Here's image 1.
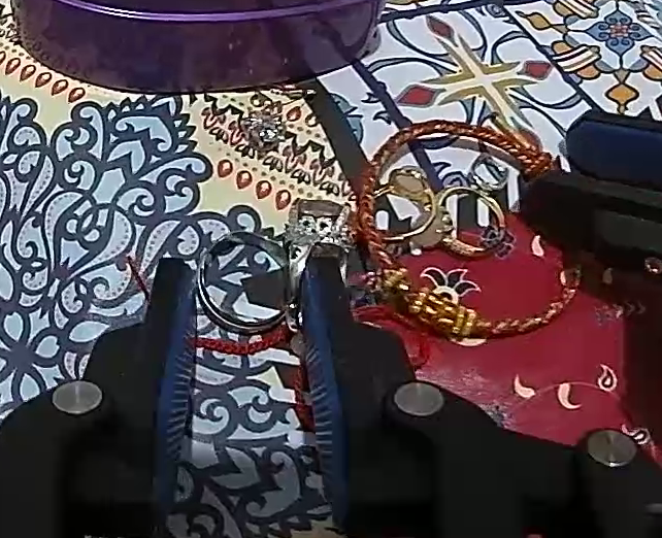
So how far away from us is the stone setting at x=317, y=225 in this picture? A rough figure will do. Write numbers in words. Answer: Fifteen centimetres
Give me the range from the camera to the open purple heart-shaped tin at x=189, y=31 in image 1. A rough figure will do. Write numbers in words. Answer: Thirteen centimetres
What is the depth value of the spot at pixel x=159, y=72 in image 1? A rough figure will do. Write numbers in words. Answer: Fourteen centimetres
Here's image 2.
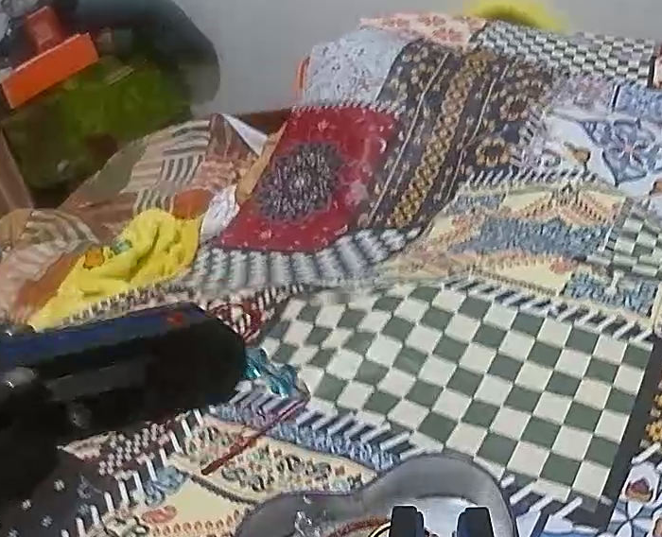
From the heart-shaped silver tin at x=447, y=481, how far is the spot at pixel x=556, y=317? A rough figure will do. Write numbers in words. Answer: Twelve centimetres
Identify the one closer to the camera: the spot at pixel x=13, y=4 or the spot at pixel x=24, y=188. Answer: The spot at pixel x=13, y=4
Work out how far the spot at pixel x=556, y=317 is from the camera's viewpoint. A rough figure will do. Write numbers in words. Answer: Twenty-eight centimetres
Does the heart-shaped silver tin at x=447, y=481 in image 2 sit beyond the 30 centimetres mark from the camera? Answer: No
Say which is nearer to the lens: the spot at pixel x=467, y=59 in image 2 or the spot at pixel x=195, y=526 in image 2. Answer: The spot at pixel x=195, y=526 in image 2
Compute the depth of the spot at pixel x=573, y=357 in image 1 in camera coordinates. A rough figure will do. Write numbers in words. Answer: Fourteen centimetres
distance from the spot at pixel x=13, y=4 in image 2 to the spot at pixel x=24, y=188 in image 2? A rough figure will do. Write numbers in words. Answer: Sixty-three centimetres
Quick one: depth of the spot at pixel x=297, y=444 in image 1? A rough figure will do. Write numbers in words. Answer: Twelve centimetres
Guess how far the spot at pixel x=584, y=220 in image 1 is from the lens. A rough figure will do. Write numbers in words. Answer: Fourteen centimetres
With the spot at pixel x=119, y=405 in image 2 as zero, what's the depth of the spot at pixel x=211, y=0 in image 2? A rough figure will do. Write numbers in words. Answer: One hundred fifty-four centimetres
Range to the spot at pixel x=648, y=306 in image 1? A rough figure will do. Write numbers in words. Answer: Fourteen centimetres
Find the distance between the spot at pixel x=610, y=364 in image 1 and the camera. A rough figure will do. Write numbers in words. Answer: Fourteen centimetres
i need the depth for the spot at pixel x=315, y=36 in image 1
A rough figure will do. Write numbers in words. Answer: Fifteen centimetres
